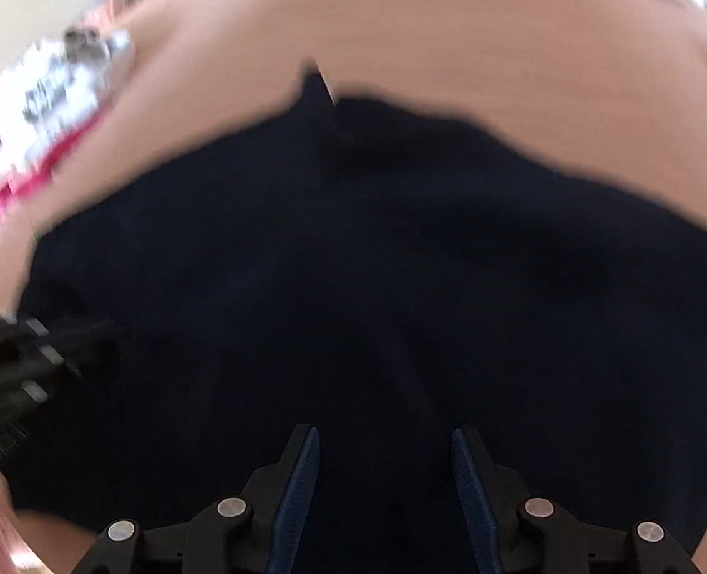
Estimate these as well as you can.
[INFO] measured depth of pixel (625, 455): 12.7 centimetres
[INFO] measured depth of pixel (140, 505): 14.7 centimetres
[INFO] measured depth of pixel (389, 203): 20.1 centimetres
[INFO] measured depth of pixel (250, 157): 24.5 centimetres
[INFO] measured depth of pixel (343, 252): 19.2 centimetres
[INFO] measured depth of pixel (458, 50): 28.0 centimetres
